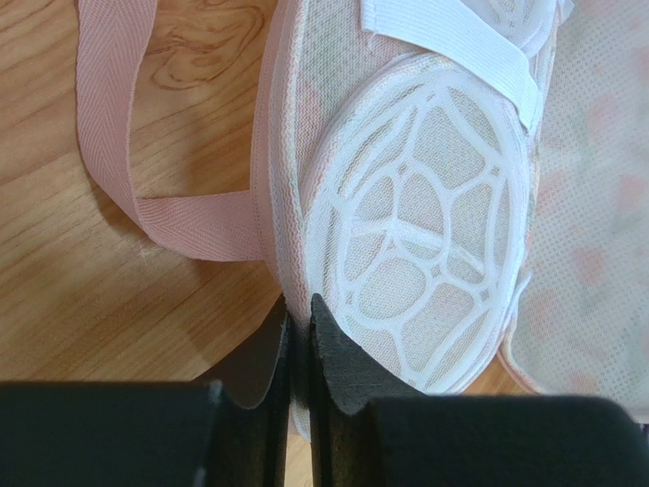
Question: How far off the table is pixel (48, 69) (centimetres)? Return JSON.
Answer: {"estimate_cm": 0.0}

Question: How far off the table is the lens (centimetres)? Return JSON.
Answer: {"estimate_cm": 13.2}

